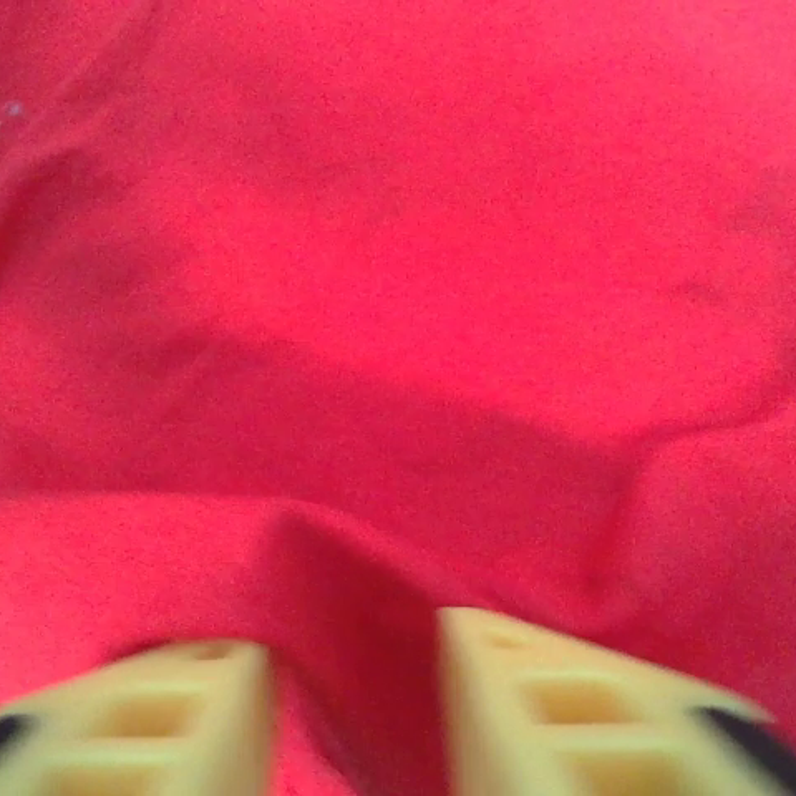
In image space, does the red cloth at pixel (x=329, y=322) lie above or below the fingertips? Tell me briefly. In the image, the red cloth at pixel (x=329, y=322) is above the fingertips.
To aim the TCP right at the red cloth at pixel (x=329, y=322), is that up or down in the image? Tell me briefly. The gripper should go up.
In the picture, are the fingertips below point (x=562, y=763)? No.
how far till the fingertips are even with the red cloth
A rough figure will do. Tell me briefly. About 11 centimeters.
